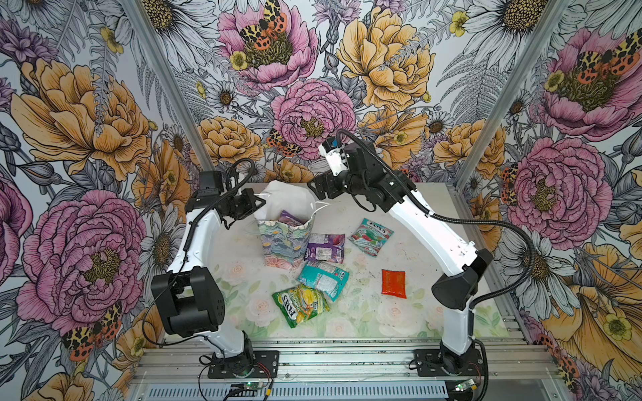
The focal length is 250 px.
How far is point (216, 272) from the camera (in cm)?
94.9
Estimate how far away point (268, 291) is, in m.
0.900
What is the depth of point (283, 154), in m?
1.143
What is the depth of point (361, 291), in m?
0.902
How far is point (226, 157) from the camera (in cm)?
115.7
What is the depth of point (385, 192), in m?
0.520
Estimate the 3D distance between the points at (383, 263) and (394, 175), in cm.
58.3
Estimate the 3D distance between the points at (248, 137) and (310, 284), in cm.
65.8
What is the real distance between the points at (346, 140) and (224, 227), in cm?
63.2
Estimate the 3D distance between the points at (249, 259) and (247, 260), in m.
0.008
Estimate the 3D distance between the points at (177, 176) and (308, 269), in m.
0.605
